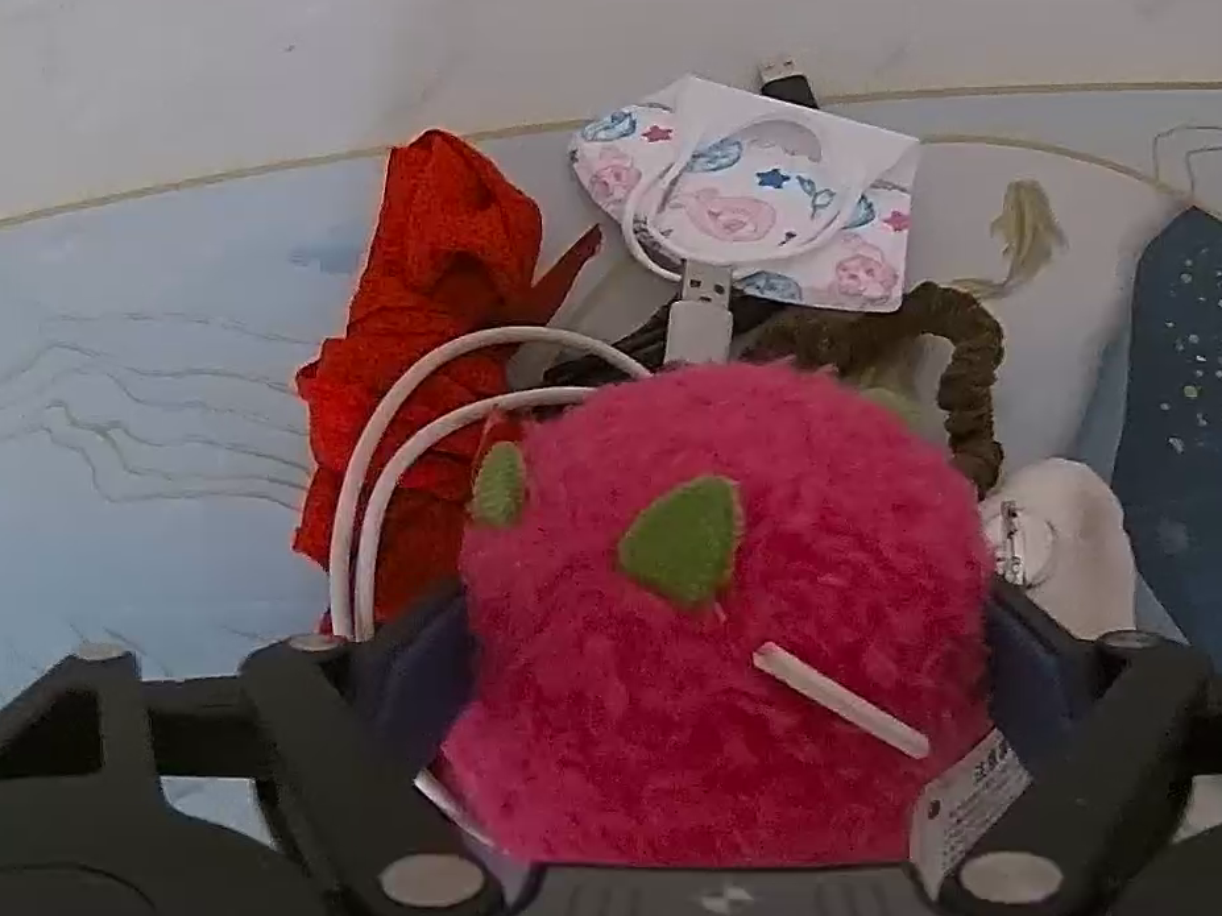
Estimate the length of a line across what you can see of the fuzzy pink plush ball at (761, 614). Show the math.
Real span ≈ 6.9 cm
Opposite edges: (471, 614), (980, 614)
Apparent span = 980 - 471 = 509 px
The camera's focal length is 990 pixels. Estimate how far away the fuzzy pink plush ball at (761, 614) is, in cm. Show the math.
Distance from the camera = focal length * real span / apparent span = 990 * 6.9 / 509 = 13.4 cm
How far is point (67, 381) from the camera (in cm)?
24.7
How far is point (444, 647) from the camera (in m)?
0.119
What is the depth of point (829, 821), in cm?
11.7
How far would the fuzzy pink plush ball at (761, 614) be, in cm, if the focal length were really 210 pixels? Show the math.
Distance from the camera = focal length * real span / apparent span = 210 * 6.9 / 509 = 2.8 cm
